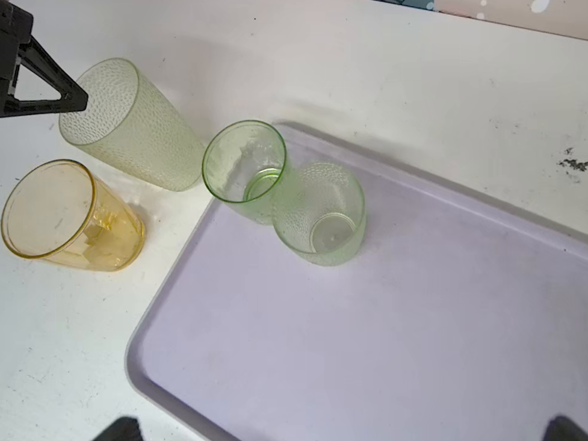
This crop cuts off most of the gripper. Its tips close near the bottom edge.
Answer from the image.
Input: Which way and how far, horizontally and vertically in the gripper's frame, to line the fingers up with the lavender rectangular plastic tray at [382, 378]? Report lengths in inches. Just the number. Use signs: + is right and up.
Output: (+1.4, -7.2)
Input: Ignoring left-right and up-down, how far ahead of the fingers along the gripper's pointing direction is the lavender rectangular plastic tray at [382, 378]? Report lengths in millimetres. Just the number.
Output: 178
